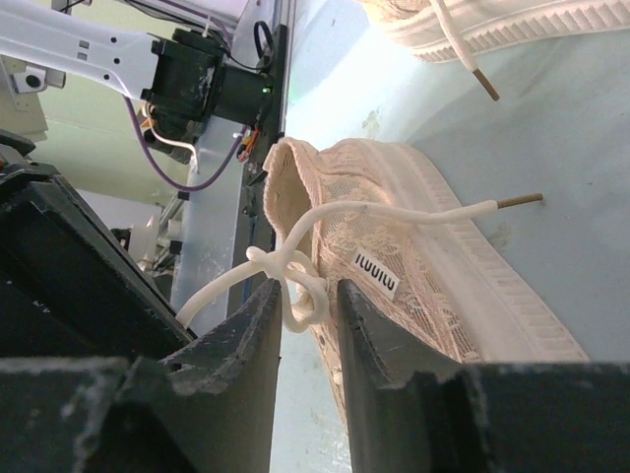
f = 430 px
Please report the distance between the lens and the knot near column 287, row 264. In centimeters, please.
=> 16.9 cm
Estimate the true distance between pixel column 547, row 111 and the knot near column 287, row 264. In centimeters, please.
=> 12.8 cm
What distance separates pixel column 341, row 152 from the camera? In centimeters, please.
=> 22.6 cm
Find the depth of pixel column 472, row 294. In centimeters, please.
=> 15.7 cm
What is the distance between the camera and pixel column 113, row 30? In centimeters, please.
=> 39.3 cm
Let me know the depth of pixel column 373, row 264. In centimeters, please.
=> 17.0 cm
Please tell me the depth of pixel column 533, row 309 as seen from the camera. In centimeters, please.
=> 15.9 cm
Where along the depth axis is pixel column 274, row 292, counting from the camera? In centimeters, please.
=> 12.9 cm
